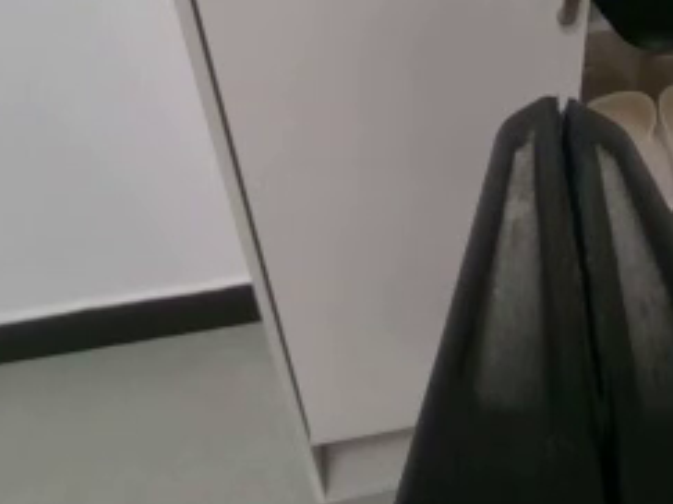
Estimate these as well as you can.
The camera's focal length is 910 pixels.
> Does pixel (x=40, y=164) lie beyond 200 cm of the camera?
No.
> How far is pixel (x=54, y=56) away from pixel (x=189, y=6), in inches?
18.3 in.
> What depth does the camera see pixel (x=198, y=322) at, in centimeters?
136.4 cm.
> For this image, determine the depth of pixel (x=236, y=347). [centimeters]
135.8 cm.
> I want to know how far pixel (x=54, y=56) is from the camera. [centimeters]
100.7 cm.
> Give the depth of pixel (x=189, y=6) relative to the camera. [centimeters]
59.3 cm.
